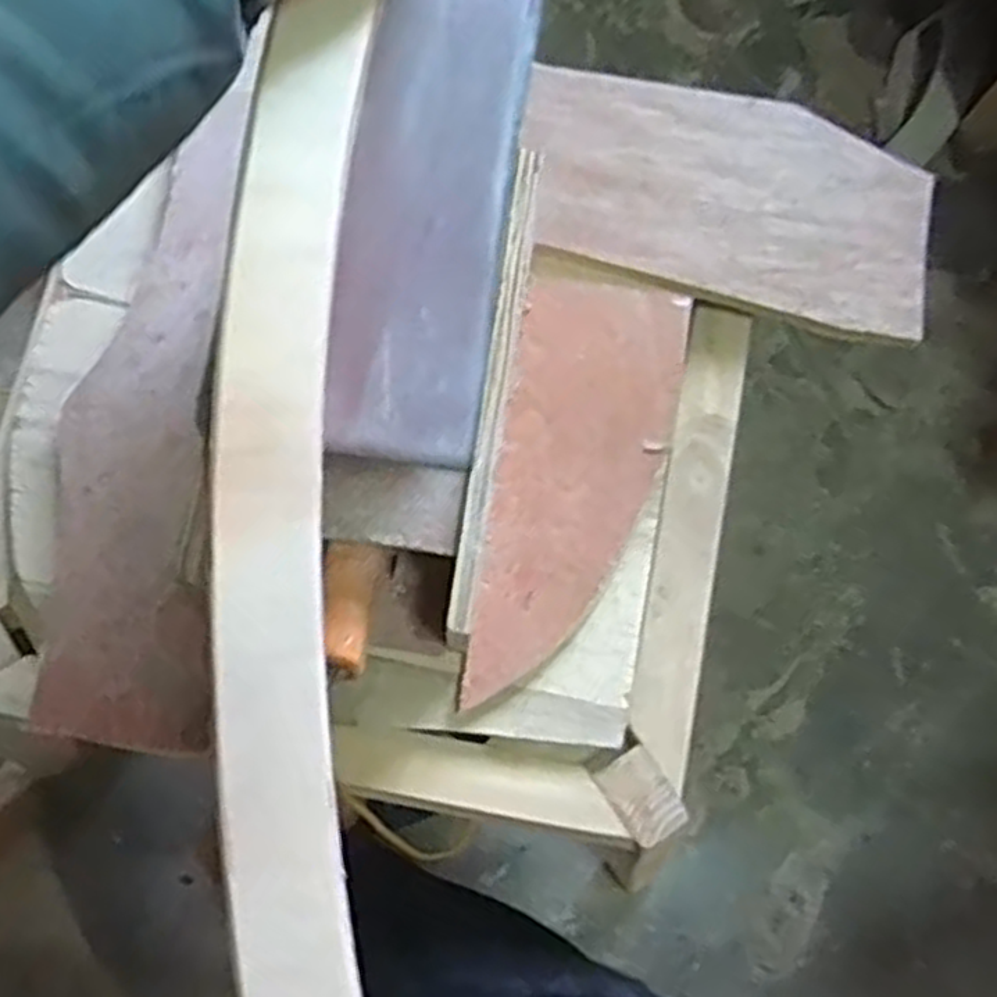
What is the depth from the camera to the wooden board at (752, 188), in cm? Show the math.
Opposite edges: (522, 143), (929, 215)
True span parallel to the image plane ≈ 26.1 cm
Span in pixels = √((929 - 522)² + (215 - 143)²) = 413 px
Focal length ≈ 960 px
Distance from the camera = focal length · true span / span in pixels = 960 · 26.1 / 413 = 60.7 cm
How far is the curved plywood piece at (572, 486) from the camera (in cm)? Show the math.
Opposite edges: (564, 266), (484, 704)
True span parallel to the image plane ≈ 25.8 cm
Span in pixels = √((564 - 484)² + (704 - 266)²) = 445 px
Distance from the camera = focal length · true span / span in pixels = 960 · 25.8 / 445 = 55.7 cm
